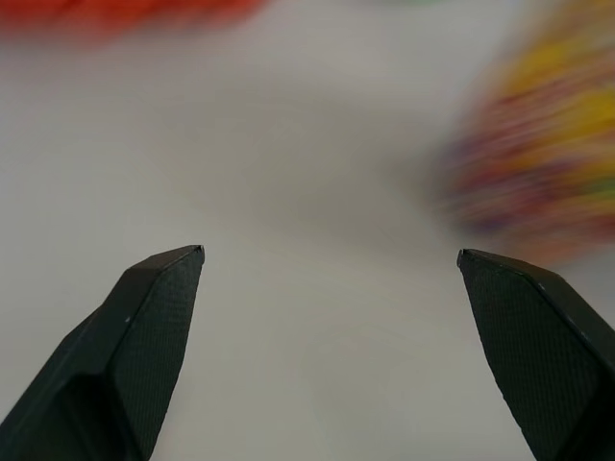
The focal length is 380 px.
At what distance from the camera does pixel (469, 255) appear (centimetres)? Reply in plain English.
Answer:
10.1 centimeters or so.
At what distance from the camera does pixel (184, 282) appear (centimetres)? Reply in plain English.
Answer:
8.8 centimeters or so.
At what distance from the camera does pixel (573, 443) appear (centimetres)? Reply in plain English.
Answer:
6.1 centimeters or so.
